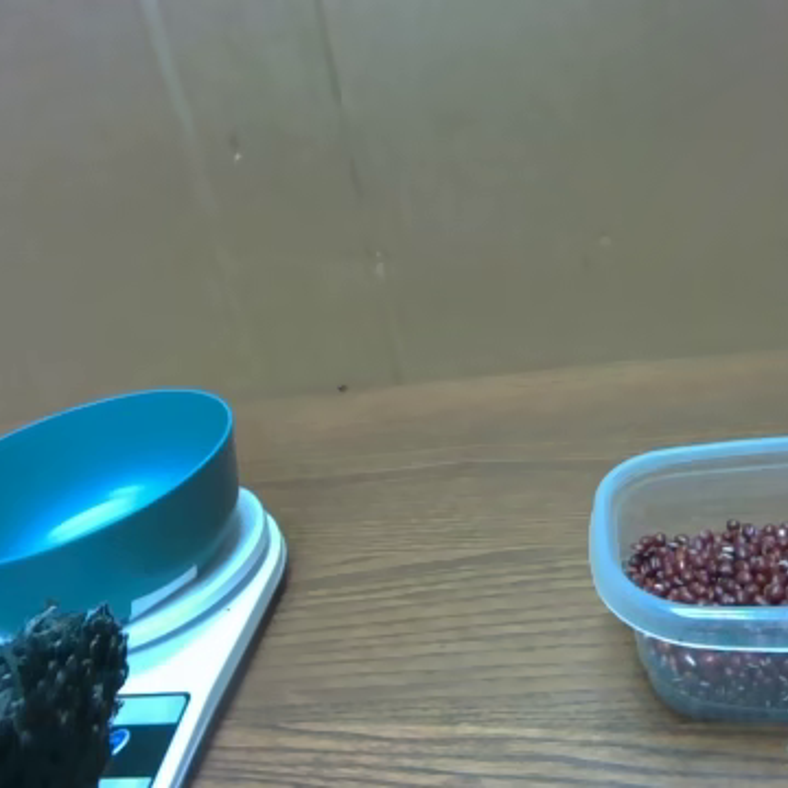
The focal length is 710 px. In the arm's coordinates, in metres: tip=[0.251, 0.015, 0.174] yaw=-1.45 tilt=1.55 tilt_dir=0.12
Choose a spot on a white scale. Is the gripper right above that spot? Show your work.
White scale: pixel (198, 620)
Where the gripper would land: below the image
Gap right in the image ≈ -0.167 m
Gap up in the image ≈ 0.200 m
Image right, in the arm's axes = (cos(yaw), sin(yaw)) = (cos(-1.45), sin(-1.45)) = (0.121, -0.993)
Image up, in the arm's axes = (-sin(yaw), cos(yaw)) = (0.993, 0.121)
Move = gap right × image right + gap up × image up = -0.167 × (0.121, -0.993) + 0.200 × (0.993, 0.121) = (0.178, 0.190) m
Target = tip + move = (0.251, 0.015) + (0.178, 0.190) = (0.429, 0.205) m
Length of the move = √(0.178² + 0.190²) = 0.260 m
Lined up (within 0.02 m)? 0.260 ≥ 0.02, so no
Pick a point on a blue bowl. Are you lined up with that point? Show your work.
Blue bowl: pixel (12, 511)
Where the gripper would land: below the image
Gap right in the image ≈ -0.291 m
Gap up in the image ≈ 0.265 m
Image right, in the arm's axes = (cos(yaw), sin(yaw)) = (cos(-1.45), sin(-1.45)) = (0.121, -0.993)
Image up, in the arm's axes = (-sin(yaw), cos(yaw)) = (0.993, 0.121)
Move = gap right × image right + gap up × image up = -0.291 × (0.121, -0.993) + 0.265 × (0.993, 0.121) = (0.228, 0.321) m
Target = tip + move = (0.251, 0.015) + (0.228, 0.321) = (0.479, 0.336) m
Length of the move = √(0.228² + 0.321²) = 0.394 m
Lined up (within 0.02 m)? 0.394 ≥ 0.02, so no
